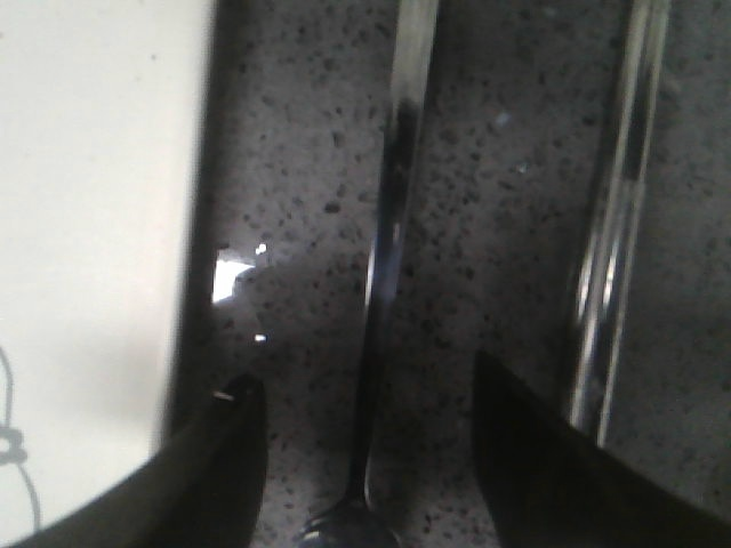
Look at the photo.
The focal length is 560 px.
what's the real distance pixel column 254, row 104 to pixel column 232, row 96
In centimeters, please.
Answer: 0.5
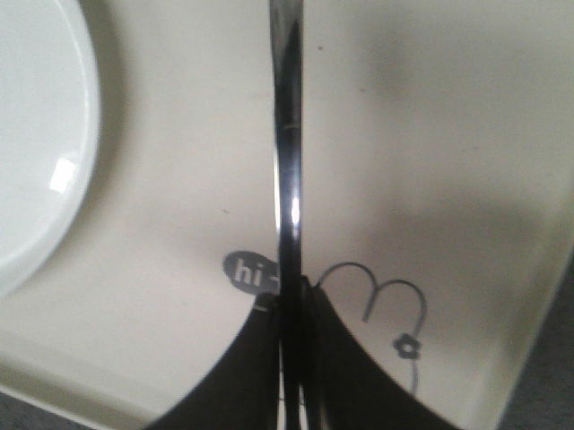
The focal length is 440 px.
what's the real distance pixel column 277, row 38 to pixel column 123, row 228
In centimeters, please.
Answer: 12.4
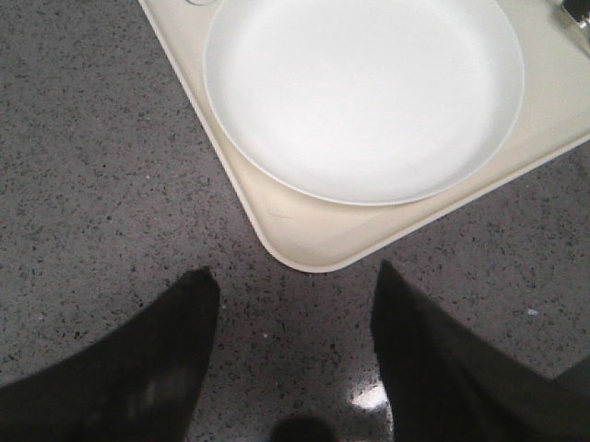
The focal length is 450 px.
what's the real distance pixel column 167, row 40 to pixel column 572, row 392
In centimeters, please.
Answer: 28.0
